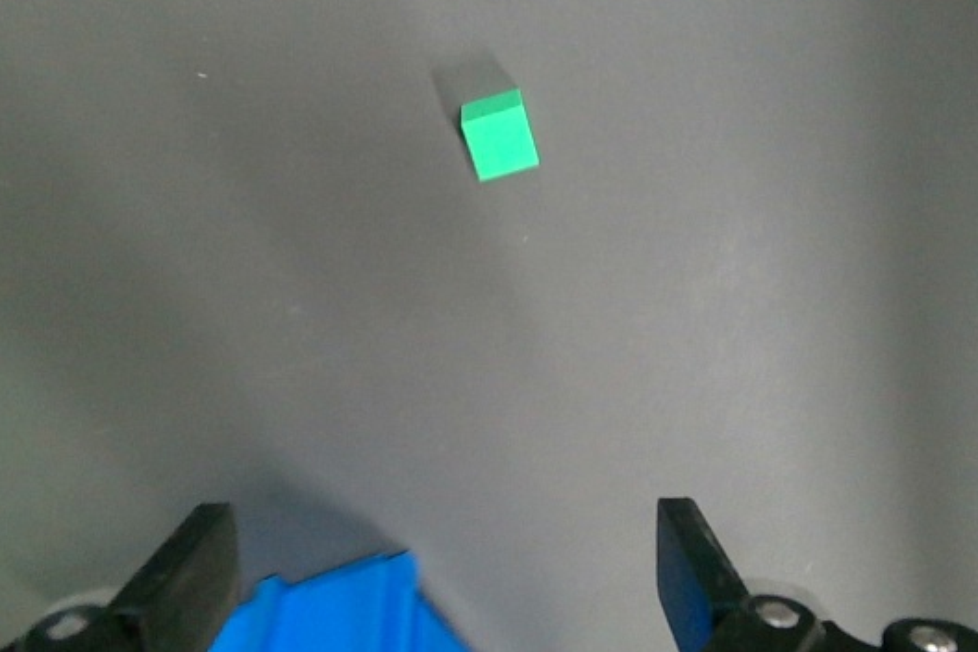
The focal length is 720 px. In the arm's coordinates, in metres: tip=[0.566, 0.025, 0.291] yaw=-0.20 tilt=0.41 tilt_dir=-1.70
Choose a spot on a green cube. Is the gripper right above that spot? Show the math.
Green cube: at (499, 136)
Where the gripper would land: (457, 142)
Offset right in the image ≈ 0.023 m
Offset up in the image ≈ 0.013 m
Image right, in the arm's axes = (cos(yaw), sin(yaw)) = (cos(-0.20), sin(-0.20)) = (0.980, -0.199)
Image up, in the arm's axes = (-sin(yaw), cos(yaw)) = (0.199, 0.980)
Move = offset right * image right + offset up * image up = 0.023 * (0.980, -0.199) + 0.013 * (0.199, 0.980) = (0.025, 0.008) m
Target = tip + move = (0.566, 0.025) + (0.025, 0.008) = (0.591, 0.033) m
Distance to move = sqrt(0.025^2 + 0.008^2) = 0.026 m
Lined up (within 0.02 m)? 0.026 >= 0.02, so no
